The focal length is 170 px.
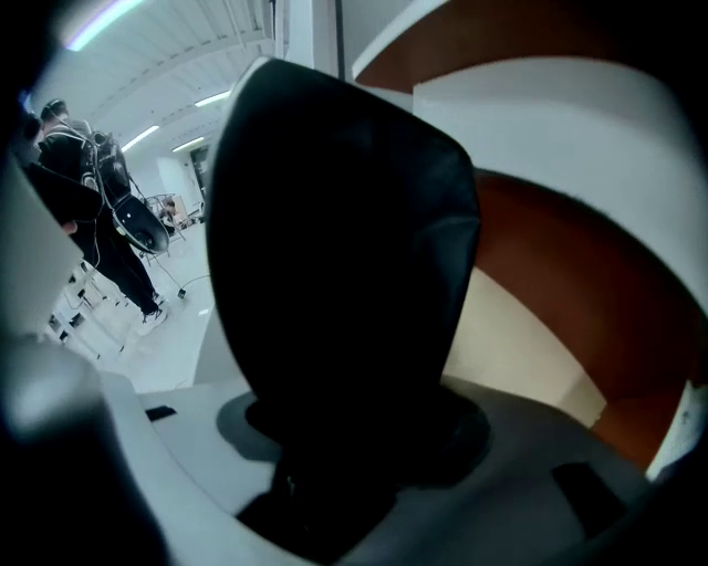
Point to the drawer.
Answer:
(520, 354)

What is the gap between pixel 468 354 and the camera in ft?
0.487

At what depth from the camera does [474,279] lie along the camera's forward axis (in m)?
0.195

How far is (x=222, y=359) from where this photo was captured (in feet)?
0.421

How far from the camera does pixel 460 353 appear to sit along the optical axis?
6.00 inches

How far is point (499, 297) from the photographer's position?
0.545 ft

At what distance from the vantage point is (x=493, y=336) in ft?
0.479
